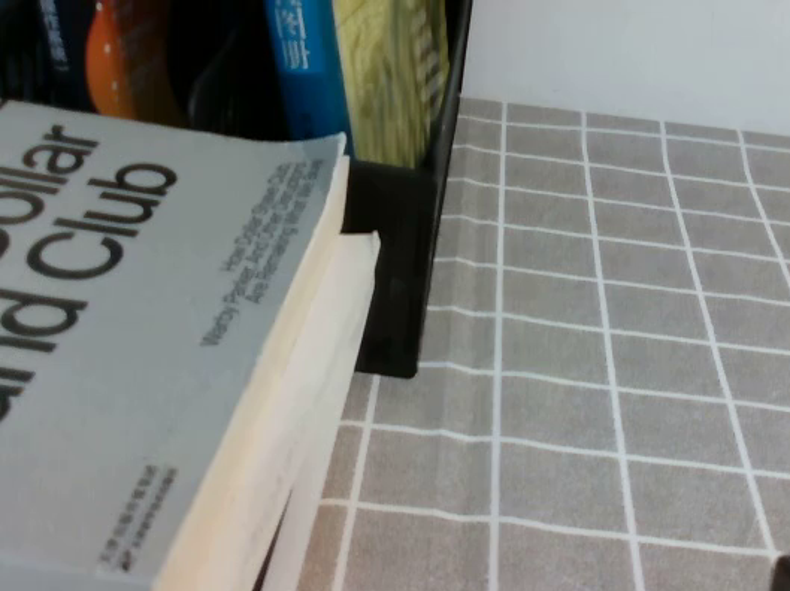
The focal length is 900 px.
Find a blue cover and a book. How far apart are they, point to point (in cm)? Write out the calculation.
Blue cover: at (300, 23), depth ~ 33.5 cm
Book: at (165, 252), depth ~ 24.2 cm
Difference across the image ~ 9.9 cm
Depth difference = 33.5 - 24.2 = 9.3 cm
Distance = sqrt(difference across the image**2 + depth difference**2) = sqrt(9.9**2 + 9.3**2) = 13.6 cm
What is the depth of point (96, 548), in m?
0.172
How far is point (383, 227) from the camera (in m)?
0.317
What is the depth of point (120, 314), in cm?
22.1
